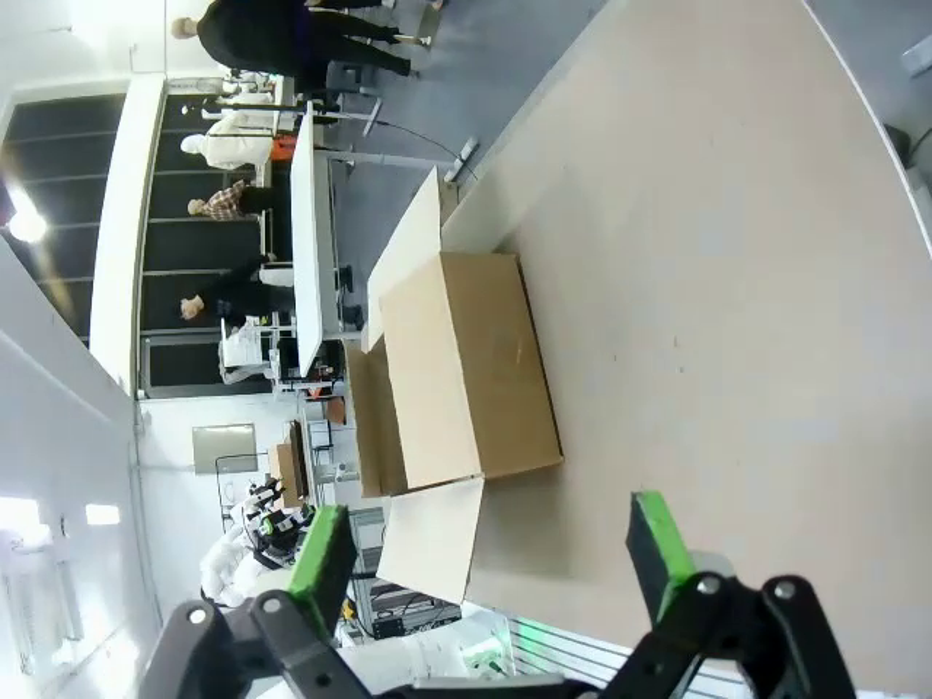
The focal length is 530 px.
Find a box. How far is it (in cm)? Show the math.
Pixel: (447, 389)
Edges: (422, 264), (474, 537)
Apparent size = √((474 − 422)² + (537 − 264)²) = 278 px
Real size ≈ 30.2 cm
Distance from the camera = focal length × real size ÷ apparent size = 530 × 30.2 ÷ 278 = 57.6 cm
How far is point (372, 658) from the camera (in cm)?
89.0
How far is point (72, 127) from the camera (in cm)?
430.4
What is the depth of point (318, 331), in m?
1.94
